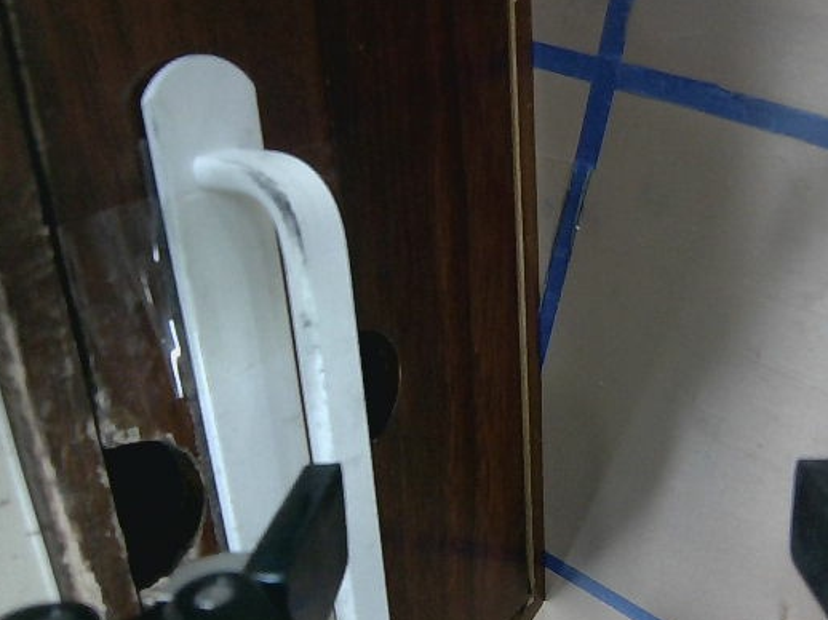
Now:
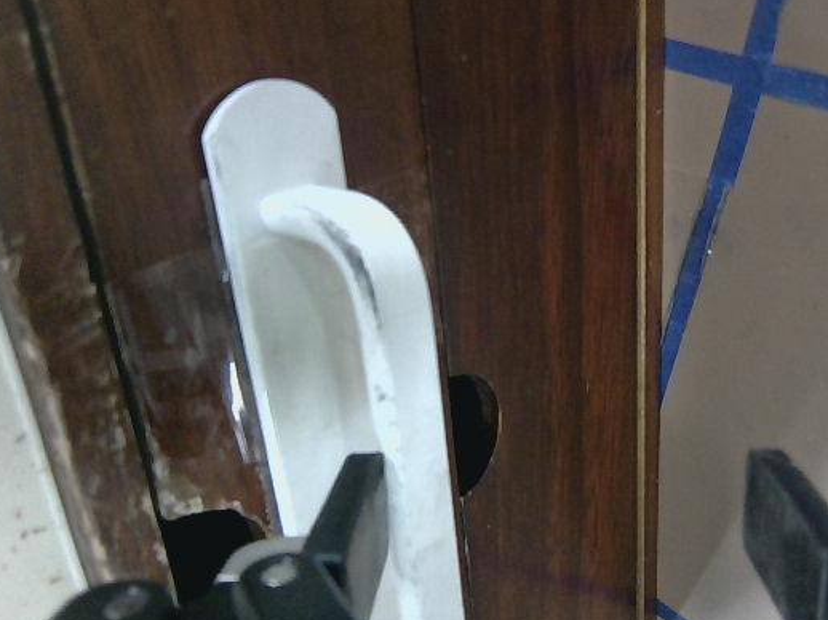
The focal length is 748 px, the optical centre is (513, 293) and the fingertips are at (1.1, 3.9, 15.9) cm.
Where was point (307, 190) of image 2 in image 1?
[233, 152]
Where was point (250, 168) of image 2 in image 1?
[182, 131]
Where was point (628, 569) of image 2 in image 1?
[518, 522]
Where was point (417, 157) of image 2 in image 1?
[323, 132]
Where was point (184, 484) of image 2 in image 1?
[123, 415]
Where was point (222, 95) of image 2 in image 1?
[158, 66]
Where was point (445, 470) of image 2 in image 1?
[361, 394]
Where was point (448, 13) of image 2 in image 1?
[347, 8]
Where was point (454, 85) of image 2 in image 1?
[354, 71]
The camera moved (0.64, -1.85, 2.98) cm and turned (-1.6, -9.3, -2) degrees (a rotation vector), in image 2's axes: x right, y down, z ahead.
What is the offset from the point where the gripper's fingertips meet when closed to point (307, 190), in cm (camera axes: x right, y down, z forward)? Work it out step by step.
Same point in image 1: (233, 152)
Lens distortion: small
With the camera's turn undone = (233, 152) rotated by (1.6, 9.3, 2) degrees = (369, 130)
Shift in x = 369 − 307 = 62 px
Pixels from centre = 369 − 513 = -144 px
Depth = (focal length × move right − pixels from centre × move ahead) ÷ shift = (748 × 0.64 − (-144) × 2.98) ÷ 62 = (478.72 − (-429.12)) ÷ 62 = 907.84 ÷ 62 = 14.6 cm
Right of the camera = (x − centre x) × depth ÷ focal length = (307 − 513) × 14.6 ÷ 748 = -4.0 cm
Down from the camera = (y − centre y) × depth ÷ focal length = (190 − 293) × 14.6 ÷ 748 = -2.0 cm
Offset = (right, down, depth) − fingertips = (-4.0, -2.0, 14.6) − (1.1, 3.9, 15.9) = (-5.1, -5.9, -1.3) cm
If I closed now, would that point be between the fingertips? no
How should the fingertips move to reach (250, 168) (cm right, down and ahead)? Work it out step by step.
Same point in image 1: (182, 131)
Lens distortion: small
With the camera's turn undone = (182, 131) rotated by (1.6, 9.3, 2) degrees = (323, 110)
Shift in x = 323 − 250 = 73 px
Pixels from centre = 323 − 513 = -190 px
Depth = (focal length × move right − pixels from centre × move ahead) ÷ shift = (748 × 0.64 − (-190) × 2.98) ÷ 73 = (478.72 − (-566.2)) ÷ 73 = 1044.92 ÷ 73 = 14.3 cm
Right of the camera = (x − centre x) × depth ÷ focal length = (250 − 513) × 14.3 ÷ 748 = -5.0 cm
Down from the camera = (y − centre y) × depth ÷ focal length = (168 − 293) × 14.3 ÷ 748 = -2.4 cm
Offset = (right, down, depth) − fingertips = (-5.0, -2.4, 14.3) − (1.1, 3.9, 15.9) = (-6.1, -6.3, -1.6) cm
If I closed now, would that point be between the fingertips? no
